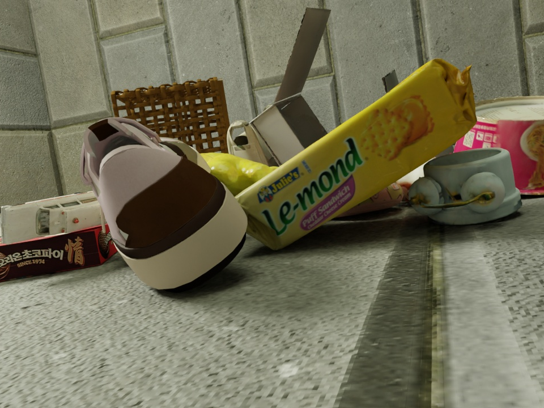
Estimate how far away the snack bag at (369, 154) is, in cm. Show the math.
Edges: (250, 235), (470, 81)
True size ≈ 25.2 cm
Size in pixels = √((470 − 250)² + (235 − 81)²) = 269 px
Focal length ≈ 520 px
Distance from the camera = focal length × true size / size in pixels = 520 × 25.2 / 269 = 48.7 cm
